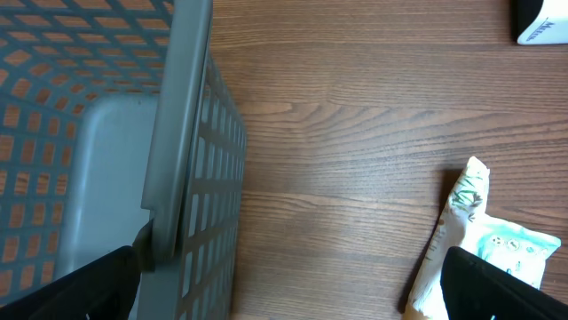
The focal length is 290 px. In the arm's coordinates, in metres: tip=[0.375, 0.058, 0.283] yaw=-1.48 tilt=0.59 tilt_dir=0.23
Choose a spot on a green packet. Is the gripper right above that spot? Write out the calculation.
Green packet: at (516, 248)
Spot straight below the gripper: (305, 214)
Gap right in the picture: about 0.236 m
Gap up in the picture: about -0.034 m
Picture right, in the arm's axes = (cos(yaw), sin(yaw)) = (cos(-1.48), sin(-1.48)) = (0.091, -0.996)
Picture up, in the arm's axes = (-sin(yaw), cos(yaw)) = (0.996, 0.091)
Move = gap right * picture right + gap up * picture up = 0.236 * (0.091, -0.996) + (-0.034) * (0.996, 0.091) = (-0.012, -0.238) m
Target = tip + move = (0.375, 0.058) + (-0.012, -0.238) = (0.363, -0.180) m
Length of the move = sqrt((-0.012)^2 + (-0.238)^2) = 0.238 m
Lined up (within 0.02 m)? 0.238 >= 0.02, so no
